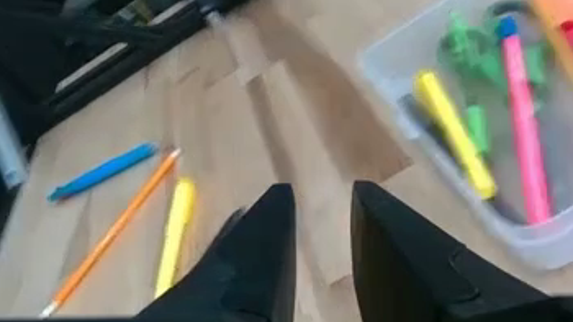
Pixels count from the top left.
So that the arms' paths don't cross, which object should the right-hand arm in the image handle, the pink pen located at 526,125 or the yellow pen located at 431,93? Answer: The pink pen.
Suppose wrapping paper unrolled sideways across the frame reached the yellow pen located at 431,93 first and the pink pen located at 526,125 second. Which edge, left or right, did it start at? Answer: Left.
